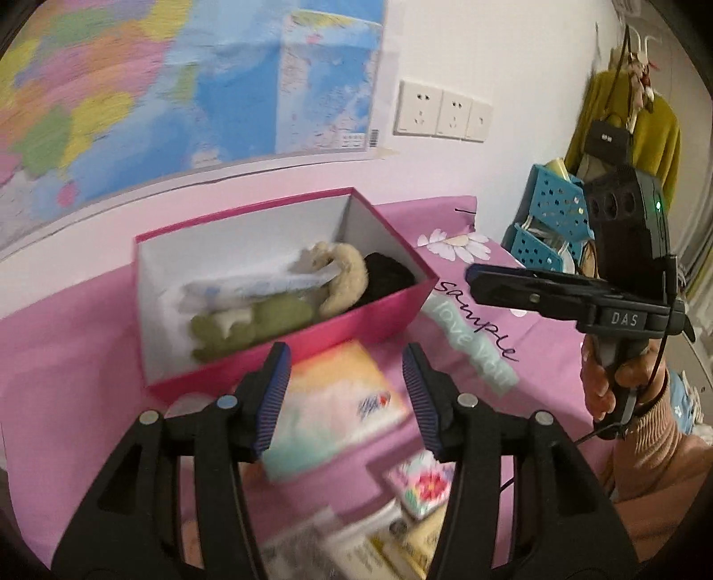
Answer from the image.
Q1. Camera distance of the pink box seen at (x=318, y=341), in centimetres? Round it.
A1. About 22 cm

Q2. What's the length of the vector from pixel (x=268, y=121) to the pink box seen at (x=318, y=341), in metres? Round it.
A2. About 0.25 m

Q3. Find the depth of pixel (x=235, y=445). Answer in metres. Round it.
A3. About 0.06 m

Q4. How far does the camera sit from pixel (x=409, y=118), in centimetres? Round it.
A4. About 35 cm

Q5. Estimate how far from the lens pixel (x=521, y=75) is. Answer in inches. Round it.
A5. About 15 in

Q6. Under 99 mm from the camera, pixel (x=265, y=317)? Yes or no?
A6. No

